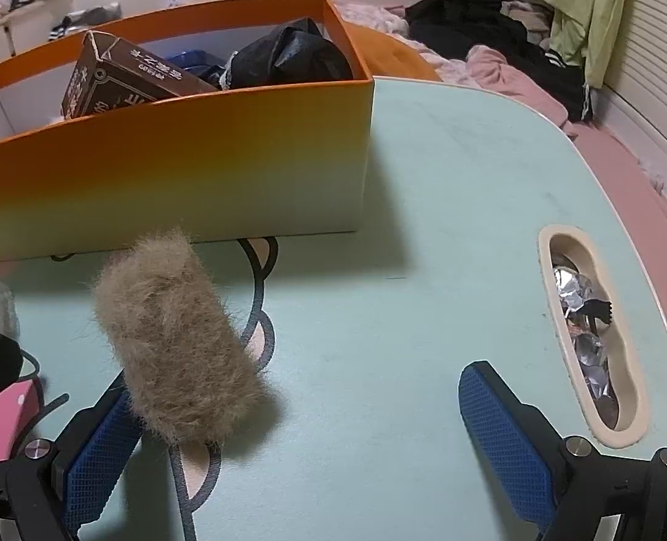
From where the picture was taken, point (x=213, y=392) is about 92 millimetres away.
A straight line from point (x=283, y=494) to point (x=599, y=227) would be 194 millimetres long.
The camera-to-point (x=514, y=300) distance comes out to 140 millimetres.
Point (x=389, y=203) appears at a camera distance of 170 millimetres.
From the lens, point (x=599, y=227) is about 168 millimetres away.
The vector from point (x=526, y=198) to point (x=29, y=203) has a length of 231 millimetres.
